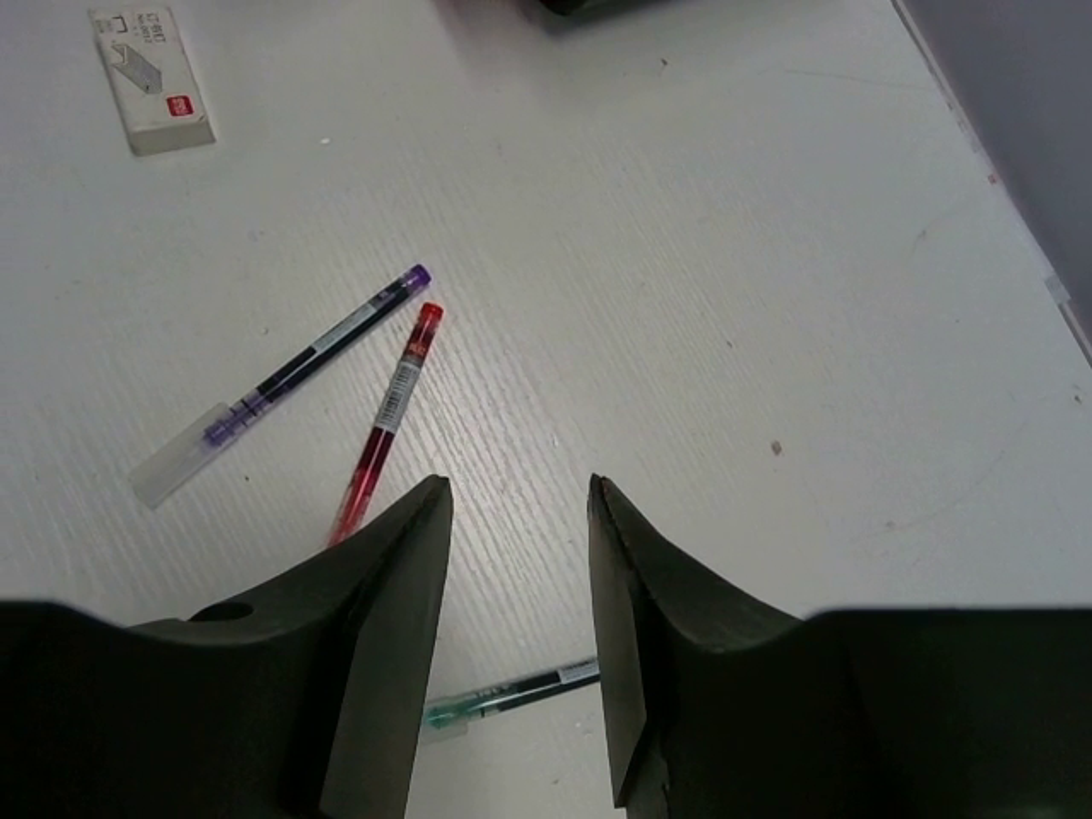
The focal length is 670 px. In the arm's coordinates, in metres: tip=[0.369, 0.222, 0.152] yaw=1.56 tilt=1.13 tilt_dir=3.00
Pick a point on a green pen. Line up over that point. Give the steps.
Green pen: at (514, 691)
Spot straight below the gripper: (441, 527)
Error right in the image ≈ 0.033 m
Error up in the image ≈ -0.066 m
Image right, in the arm's axes = (cos(yaw), sin(yaw)) = (cos(1.56), sin(1.56)) = (0.011, 1.000)
Image up, in the arm's axes = (-sin(yaw), cos(yaw)) = (-1.000, 0.011)
Move = error right · image right + error up · image up = 0.033 · (0.011, 1.000) + (-0.066) · (-1.000, 0.011) = (0.066, 0.032) m
Goal = tip + move = (0.369, 0.222) + (0.066, 0.032) = (0.435, 0.254) m
Length of the move = √(0.066² + 0.032²) = 0.073 m
Already lined up (within 0.02 m)? 0.073 ≥ 0.02, so no
